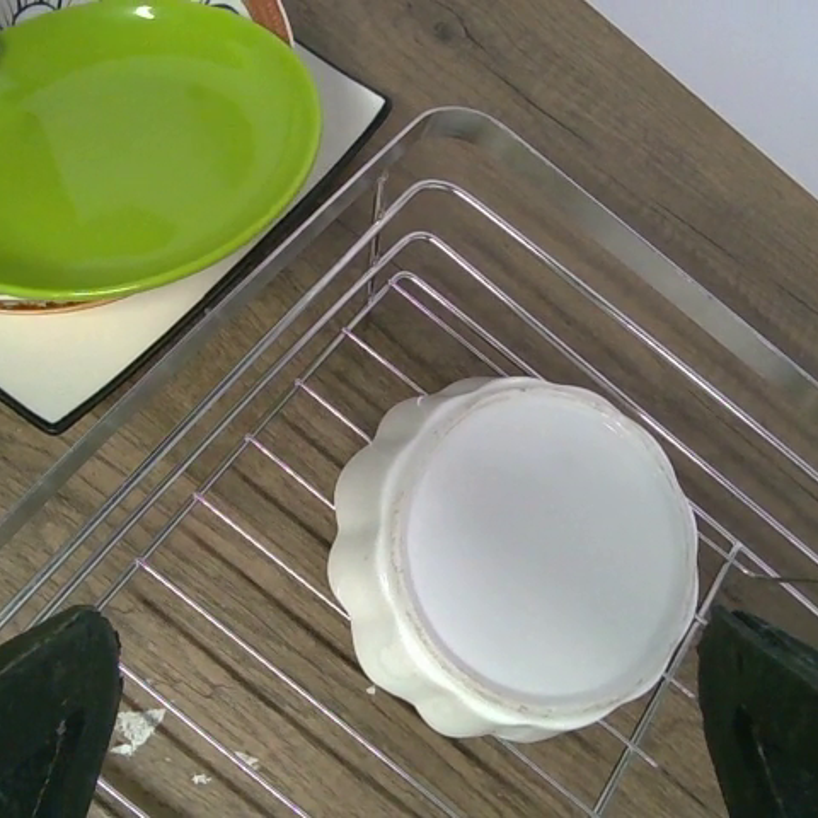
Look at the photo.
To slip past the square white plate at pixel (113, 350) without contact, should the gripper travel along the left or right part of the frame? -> right
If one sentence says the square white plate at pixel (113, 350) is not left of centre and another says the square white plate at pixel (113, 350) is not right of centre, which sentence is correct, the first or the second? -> the second
